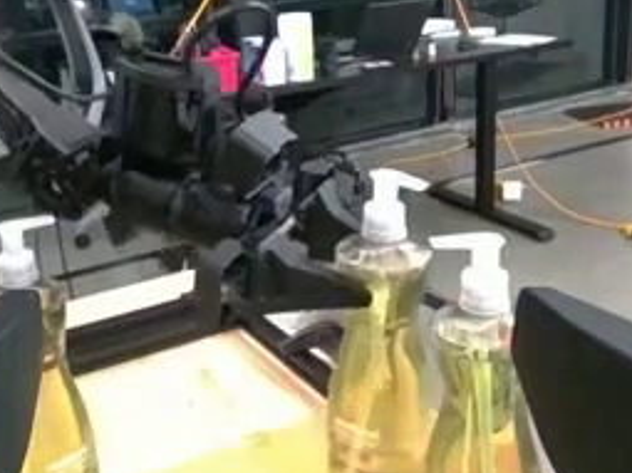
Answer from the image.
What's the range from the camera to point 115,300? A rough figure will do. 100 cm.
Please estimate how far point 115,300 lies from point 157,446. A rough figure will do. 32 cm.
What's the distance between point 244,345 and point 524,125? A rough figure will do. 470 cm.
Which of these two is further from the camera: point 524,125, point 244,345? Point 524,125.
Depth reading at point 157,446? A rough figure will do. 72 cm.
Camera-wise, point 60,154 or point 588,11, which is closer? Point 60,154.
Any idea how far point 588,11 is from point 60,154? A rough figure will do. 552 cm.
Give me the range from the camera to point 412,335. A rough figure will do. 55 cm.
